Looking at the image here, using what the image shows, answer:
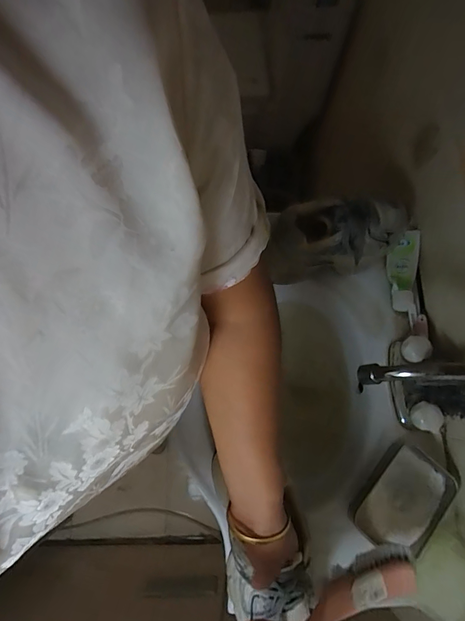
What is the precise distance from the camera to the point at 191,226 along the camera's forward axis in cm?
15.9

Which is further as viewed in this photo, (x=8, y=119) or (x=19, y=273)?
(x=19, y=273)

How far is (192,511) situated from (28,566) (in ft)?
1.598

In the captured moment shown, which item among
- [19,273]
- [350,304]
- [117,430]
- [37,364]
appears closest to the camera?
[19,273]

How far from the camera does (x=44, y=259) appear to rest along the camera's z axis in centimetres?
14.3

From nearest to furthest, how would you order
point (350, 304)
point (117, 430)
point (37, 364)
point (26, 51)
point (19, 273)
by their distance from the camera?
1. point (26, 51)
2. point (19, 273)
3. point (37, 364)
4. point (117, 430)
5. point (350, 304)

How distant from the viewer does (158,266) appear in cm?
16.5

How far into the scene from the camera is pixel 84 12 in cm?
11.6

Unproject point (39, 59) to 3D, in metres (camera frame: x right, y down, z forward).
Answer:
(-0.063, -0.081, 0.117)

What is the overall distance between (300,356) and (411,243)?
26.6cm

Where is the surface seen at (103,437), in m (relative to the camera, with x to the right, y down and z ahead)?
(-0.075, 0.075, 0.212)

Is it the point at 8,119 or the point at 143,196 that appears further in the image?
the point at 143,196

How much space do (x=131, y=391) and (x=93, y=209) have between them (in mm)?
103

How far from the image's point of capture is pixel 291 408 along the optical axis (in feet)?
2.017

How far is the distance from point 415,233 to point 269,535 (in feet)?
1.690

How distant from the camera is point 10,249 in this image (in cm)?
13.2

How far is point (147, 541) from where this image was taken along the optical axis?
1.119 m

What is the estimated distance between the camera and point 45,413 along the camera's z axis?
0.586ft

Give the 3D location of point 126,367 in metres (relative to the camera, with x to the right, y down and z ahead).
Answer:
(-0.055, 0.030, 0.189)

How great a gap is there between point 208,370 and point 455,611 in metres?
0.468

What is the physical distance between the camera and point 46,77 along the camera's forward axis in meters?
0.120

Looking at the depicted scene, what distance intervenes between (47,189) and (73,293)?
44mm

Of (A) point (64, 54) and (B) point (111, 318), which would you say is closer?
(A) point (64, 54)
